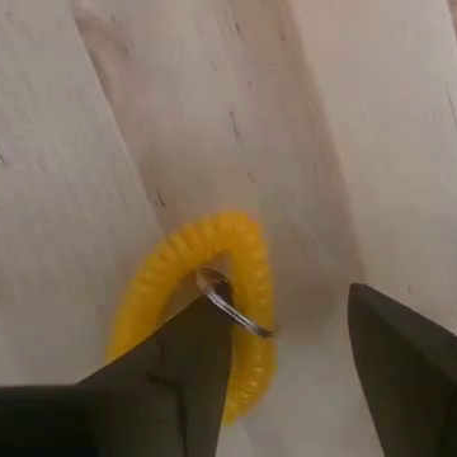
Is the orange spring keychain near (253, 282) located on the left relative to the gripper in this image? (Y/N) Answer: Y.
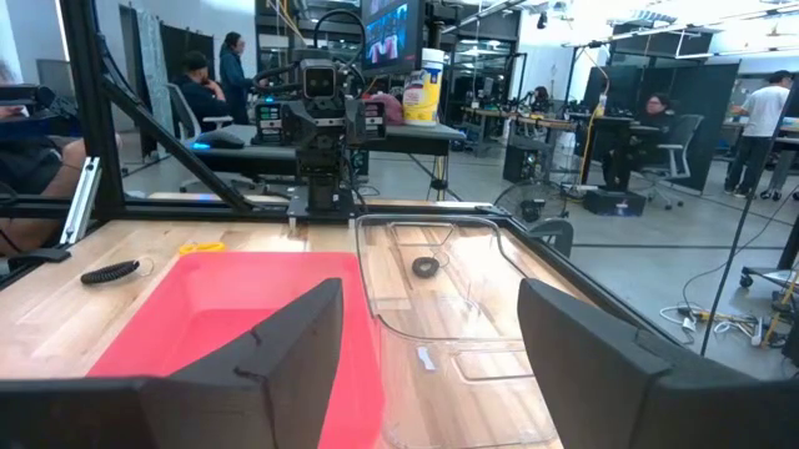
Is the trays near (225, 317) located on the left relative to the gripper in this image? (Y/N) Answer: Y.
